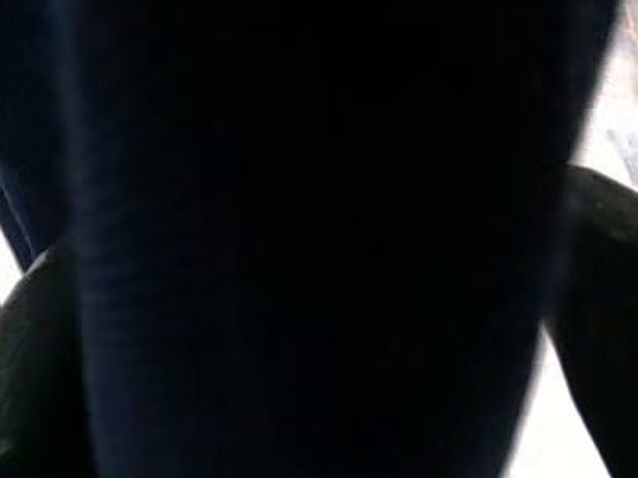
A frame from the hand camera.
* **pixel column 622, row 322 observed depth:** 73 millimeters.
* **pixel column 613, row 183 depth estimate:** 85 millimeters.
* **pixel column 26, row 317 camera depth:** 64 millimeters.
* **line length pixel column 626, row 267 to pixel column 622, row 322:** 6 millimeters.
* **pixel column 626, row 267 depth value:** 73 millimeters.
